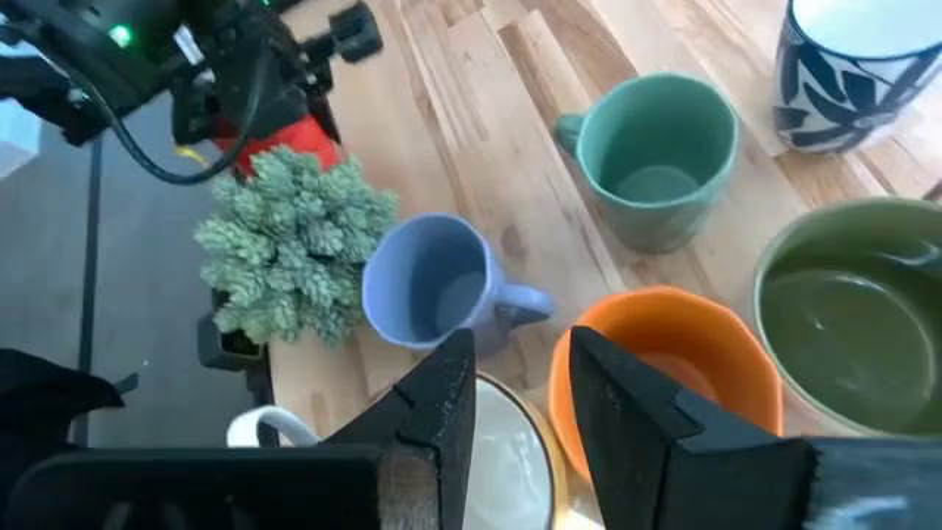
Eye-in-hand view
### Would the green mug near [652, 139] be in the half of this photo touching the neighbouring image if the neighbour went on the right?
yes

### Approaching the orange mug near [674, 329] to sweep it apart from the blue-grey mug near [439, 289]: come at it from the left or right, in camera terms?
left

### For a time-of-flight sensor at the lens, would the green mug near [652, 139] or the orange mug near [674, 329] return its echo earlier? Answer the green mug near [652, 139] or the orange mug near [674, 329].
the orange mug

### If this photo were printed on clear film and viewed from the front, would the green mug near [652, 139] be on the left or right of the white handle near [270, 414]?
right

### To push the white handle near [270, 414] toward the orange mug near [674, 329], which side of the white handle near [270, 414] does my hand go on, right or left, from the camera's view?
left

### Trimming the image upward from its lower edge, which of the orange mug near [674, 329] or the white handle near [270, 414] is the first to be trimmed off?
the white handle

